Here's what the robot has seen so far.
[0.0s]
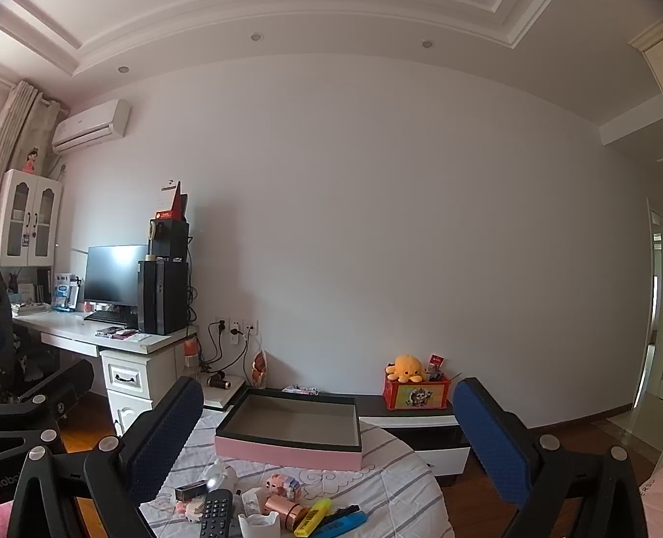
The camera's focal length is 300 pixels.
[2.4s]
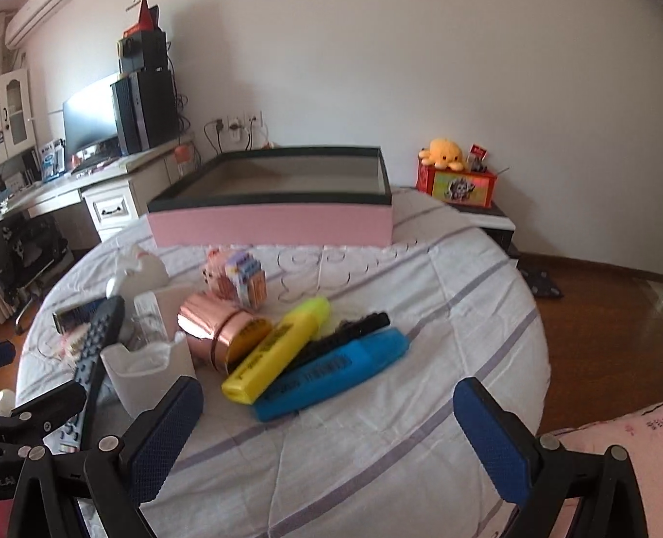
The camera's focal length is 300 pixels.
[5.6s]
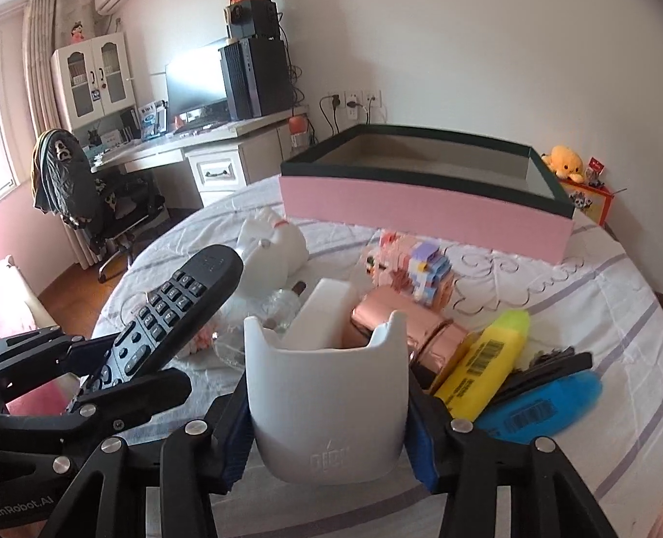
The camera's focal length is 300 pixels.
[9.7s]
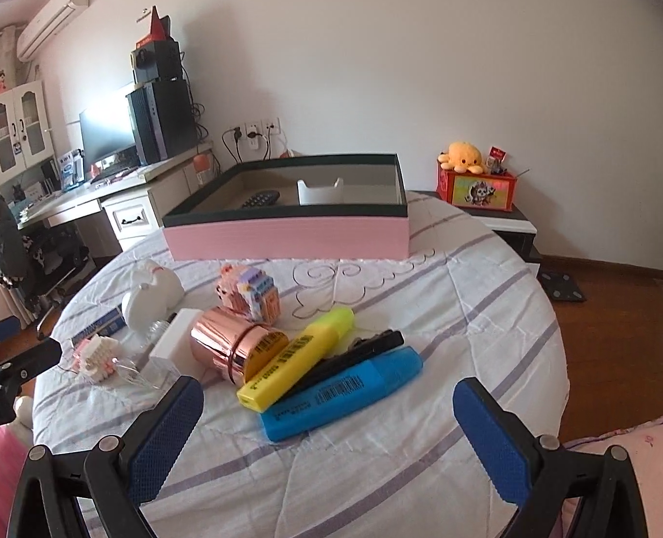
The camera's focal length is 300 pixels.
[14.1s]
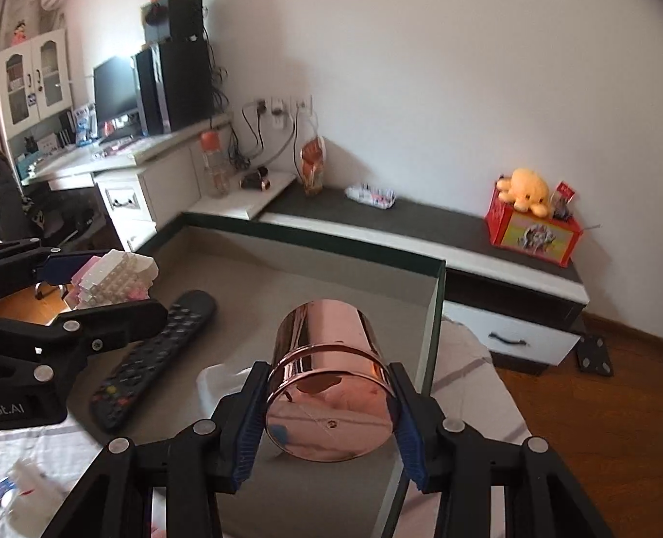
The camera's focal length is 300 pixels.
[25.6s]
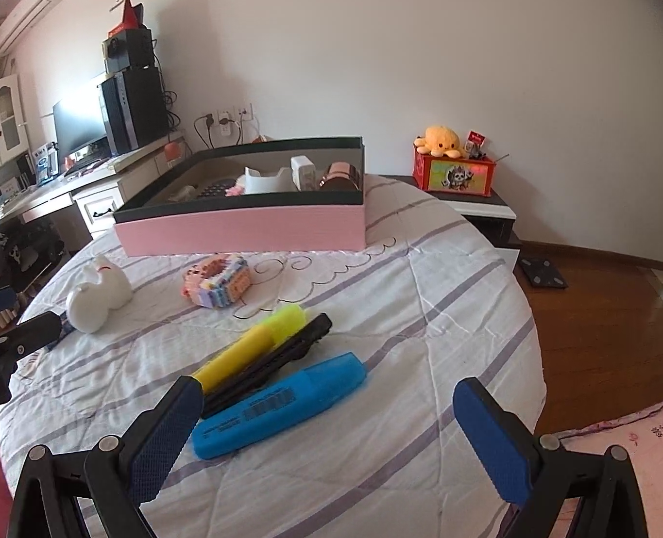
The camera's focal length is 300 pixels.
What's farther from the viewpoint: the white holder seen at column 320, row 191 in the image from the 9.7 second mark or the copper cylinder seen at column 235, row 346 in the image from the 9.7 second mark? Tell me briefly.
The white holder, I'd say.
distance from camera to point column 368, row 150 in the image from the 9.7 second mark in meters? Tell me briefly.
Depth: 1.31 meters.
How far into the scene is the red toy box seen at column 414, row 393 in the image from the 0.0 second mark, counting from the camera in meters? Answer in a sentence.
That's 1.39 meters.
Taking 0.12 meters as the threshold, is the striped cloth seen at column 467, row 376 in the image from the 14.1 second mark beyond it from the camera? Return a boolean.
True
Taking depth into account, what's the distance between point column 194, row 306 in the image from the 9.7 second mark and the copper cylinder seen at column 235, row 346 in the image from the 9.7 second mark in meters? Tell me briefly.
About 0.12 meters, straight-line.
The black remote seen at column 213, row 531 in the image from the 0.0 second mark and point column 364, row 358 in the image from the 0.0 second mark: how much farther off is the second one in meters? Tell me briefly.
Around 1.36 meters, I think.
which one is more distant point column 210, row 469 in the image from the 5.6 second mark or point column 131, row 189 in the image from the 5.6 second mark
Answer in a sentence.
The farther one is point column 131, row 189 in the image from the 5.6 second mark.
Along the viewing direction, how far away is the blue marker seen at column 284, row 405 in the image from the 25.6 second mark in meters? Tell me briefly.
0.14 meters.
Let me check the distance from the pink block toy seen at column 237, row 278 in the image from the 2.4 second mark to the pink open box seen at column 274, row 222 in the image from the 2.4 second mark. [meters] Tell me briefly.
Straight line: 0.11 meters.
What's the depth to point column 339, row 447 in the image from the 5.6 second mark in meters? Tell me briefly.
0.08 meters.
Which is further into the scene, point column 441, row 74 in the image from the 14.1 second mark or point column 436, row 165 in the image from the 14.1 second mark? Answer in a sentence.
Point column 436, row 165 in the image from the 14.1 second mark, it's more distant.
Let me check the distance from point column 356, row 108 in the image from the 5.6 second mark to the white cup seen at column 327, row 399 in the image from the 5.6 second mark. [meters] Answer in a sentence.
It's about 1.42 meters.
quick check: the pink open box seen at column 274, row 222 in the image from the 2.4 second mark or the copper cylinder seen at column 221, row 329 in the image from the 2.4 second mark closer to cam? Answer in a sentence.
The closer one is the copper cylinder.
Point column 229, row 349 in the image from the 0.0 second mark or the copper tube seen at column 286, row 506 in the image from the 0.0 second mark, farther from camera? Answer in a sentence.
Point column 229, row 349 in the image from the 0.0 second mark is further away.
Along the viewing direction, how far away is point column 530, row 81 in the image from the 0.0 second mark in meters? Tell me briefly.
1.55 meters.
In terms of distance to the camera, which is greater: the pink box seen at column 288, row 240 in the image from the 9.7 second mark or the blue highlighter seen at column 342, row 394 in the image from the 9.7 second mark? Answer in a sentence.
The pink box is more distant.
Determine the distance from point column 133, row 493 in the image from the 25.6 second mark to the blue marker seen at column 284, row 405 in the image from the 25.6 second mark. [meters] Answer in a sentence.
I get 0.10 meters.
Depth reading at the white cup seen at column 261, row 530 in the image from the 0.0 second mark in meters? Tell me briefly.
Maybe 0.26 meters.
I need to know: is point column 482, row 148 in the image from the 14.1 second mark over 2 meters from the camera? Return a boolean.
False
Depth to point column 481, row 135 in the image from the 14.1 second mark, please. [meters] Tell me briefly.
Close to 0.90 meters.
